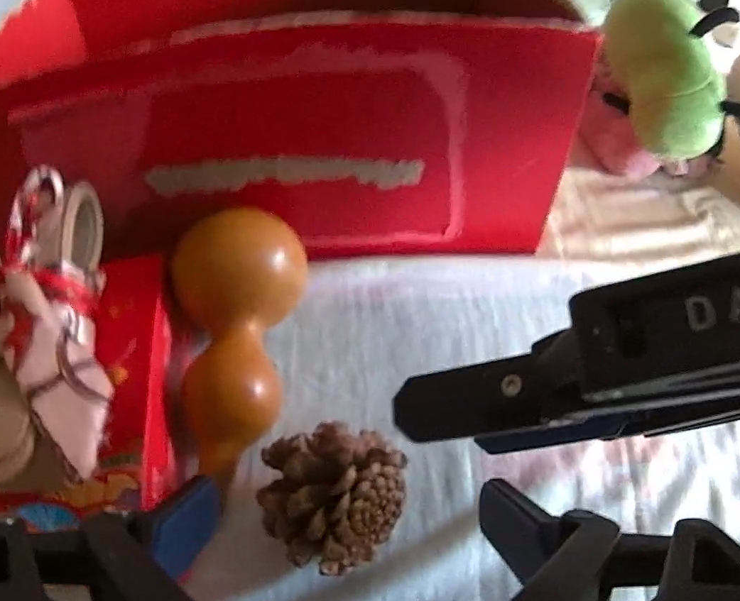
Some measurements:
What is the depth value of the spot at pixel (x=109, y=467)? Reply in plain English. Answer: 15.7 centimetres from the camera.
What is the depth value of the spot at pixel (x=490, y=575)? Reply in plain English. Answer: 18.5 centimetres from the camera.
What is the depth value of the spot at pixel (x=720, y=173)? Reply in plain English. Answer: 33.5 centimetres from the camera.
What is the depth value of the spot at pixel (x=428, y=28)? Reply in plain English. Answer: 17.2 centimetres from the camera.
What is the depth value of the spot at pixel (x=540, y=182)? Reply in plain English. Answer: 24.4 centimetres from the camera.
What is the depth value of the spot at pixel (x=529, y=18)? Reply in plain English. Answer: 24.4 centimetres from the camera.
